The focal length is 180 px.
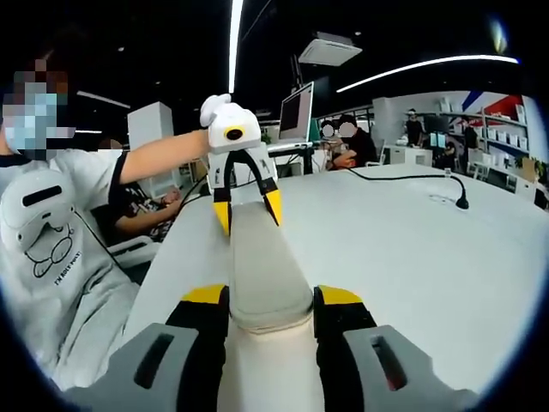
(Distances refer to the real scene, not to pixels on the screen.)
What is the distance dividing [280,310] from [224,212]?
17.5 cm

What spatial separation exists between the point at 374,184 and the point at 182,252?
51.7 centimetres

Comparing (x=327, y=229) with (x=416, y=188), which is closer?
(x=327, y=229)

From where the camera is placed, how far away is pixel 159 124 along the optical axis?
374.7 centimetres

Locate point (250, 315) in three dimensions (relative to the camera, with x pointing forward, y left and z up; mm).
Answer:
(93, 13, -65)

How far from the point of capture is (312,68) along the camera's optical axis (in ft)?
10.35

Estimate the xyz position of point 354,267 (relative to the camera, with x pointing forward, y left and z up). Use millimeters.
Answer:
(173, -89, -67)

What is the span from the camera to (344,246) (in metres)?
0.21

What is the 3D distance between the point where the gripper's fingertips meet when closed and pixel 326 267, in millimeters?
73

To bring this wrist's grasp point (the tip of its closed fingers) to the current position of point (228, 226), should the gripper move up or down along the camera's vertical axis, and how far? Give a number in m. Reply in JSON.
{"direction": "up", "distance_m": 0.027}

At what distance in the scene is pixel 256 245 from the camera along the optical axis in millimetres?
173

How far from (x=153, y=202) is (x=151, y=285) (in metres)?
0.88

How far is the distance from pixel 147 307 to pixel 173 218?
2.554ft

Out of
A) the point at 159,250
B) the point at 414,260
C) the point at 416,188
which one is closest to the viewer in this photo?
the point at 414,260

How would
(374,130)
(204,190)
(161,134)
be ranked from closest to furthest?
(204,190)
(161,134)
(374,130)

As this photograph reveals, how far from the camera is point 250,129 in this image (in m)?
0.22

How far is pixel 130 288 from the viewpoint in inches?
7.99

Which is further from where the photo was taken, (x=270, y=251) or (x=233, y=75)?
(x=233, y=75)

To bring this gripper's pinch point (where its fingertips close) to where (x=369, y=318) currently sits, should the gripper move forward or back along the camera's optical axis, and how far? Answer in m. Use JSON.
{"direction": "back", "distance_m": 0.064}

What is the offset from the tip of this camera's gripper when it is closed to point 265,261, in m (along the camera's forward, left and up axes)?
(0.018, 0.017, 0.009)

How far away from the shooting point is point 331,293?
0.308 ft

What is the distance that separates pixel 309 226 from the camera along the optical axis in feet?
0.92

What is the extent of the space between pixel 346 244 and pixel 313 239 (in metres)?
0.05

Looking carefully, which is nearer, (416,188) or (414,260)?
(414,260)

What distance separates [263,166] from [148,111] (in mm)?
5253

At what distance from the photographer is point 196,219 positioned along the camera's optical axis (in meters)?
0.36

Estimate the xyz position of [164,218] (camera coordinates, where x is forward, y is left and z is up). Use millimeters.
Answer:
(771, 527, -63)
